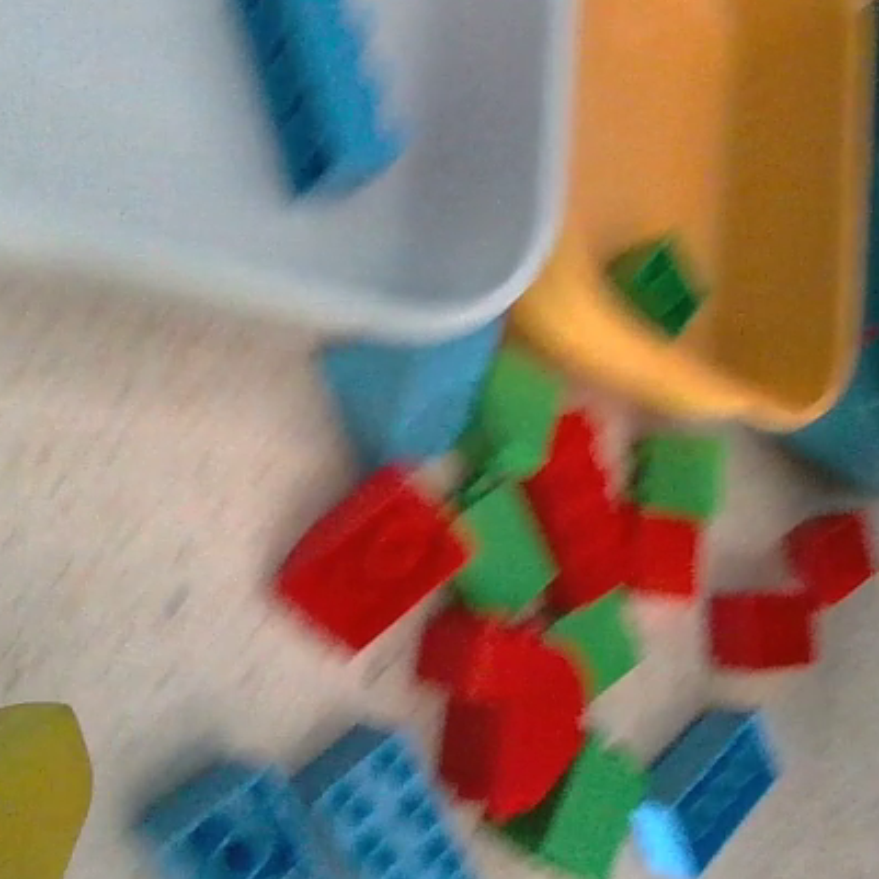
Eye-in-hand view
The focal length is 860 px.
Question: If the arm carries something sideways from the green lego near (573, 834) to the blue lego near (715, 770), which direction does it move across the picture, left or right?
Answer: Right

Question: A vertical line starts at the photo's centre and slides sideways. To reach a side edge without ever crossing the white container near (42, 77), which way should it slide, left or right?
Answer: Right

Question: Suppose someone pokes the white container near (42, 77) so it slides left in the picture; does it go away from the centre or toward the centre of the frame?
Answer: Away from the centre

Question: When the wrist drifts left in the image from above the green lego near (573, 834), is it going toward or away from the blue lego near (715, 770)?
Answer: Away from

